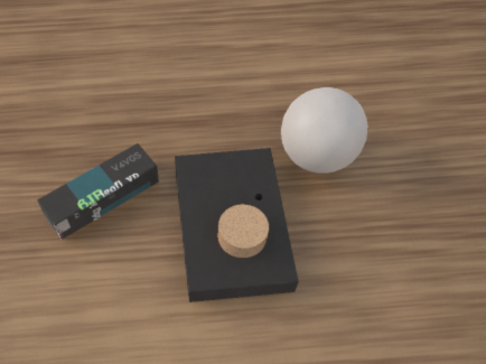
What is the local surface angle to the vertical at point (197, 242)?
about 90 degrees
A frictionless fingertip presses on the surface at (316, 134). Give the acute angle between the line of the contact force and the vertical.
about 49 degrees
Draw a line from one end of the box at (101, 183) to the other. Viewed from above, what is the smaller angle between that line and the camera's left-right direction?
about 39 degrees
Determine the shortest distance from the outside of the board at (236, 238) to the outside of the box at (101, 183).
about 12 millimetres
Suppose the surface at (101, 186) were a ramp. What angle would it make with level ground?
about 0 degrees
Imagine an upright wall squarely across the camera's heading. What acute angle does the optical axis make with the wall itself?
about 34 degrees
